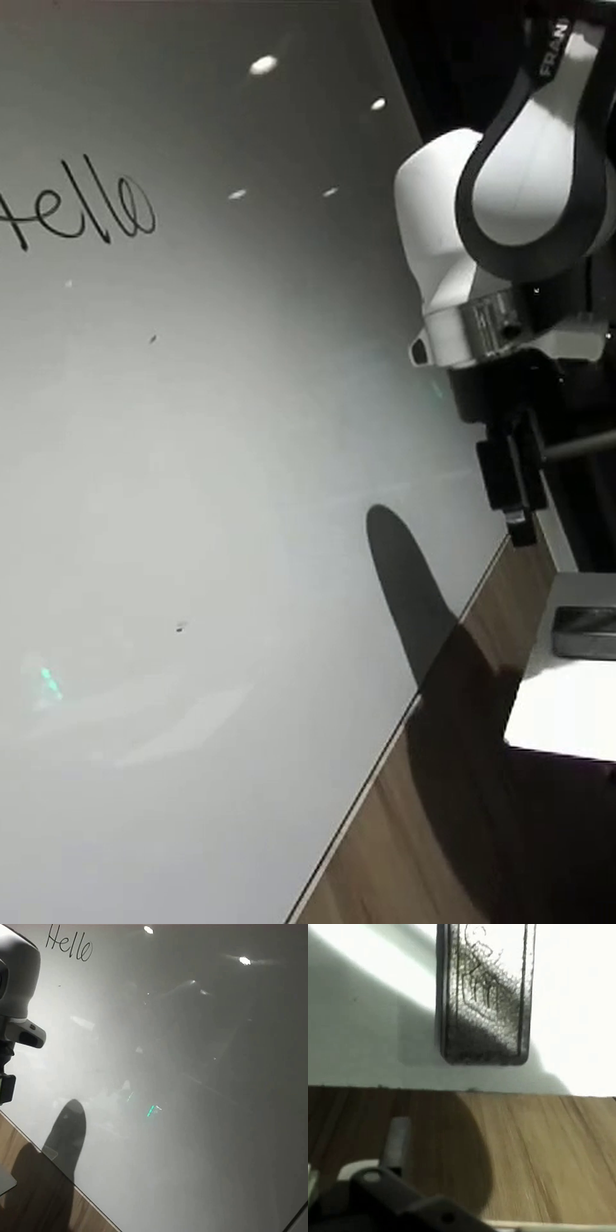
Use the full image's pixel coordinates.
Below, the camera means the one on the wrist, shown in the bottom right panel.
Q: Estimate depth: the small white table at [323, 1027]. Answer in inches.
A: 10.9 inches.
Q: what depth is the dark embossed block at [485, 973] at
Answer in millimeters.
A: 261 millimeters.
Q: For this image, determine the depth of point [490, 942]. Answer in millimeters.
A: 259 millimeters.
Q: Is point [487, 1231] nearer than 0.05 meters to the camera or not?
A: No.
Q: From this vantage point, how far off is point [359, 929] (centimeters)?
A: 26.7 centimeters.
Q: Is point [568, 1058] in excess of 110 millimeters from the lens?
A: Yes.
